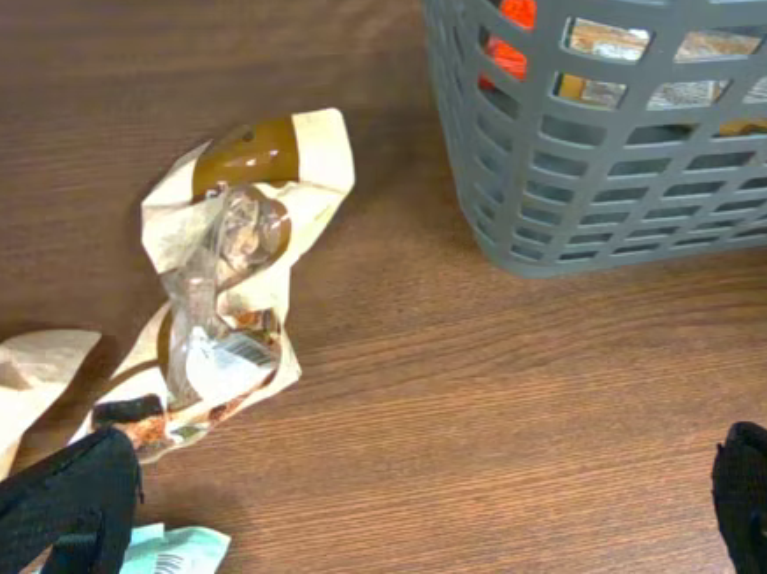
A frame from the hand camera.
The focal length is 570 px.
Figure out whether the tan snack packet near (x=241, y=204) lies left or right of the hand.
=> Left
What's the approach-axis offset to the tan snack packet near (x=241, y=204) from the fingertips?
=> 0.228 m
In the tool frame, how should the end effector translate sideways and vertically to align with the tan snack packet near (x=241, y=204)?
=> Left by 0.111 m, down by 0.040 m
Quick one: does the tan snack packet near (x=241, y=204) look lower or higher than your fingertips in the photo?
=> Higher
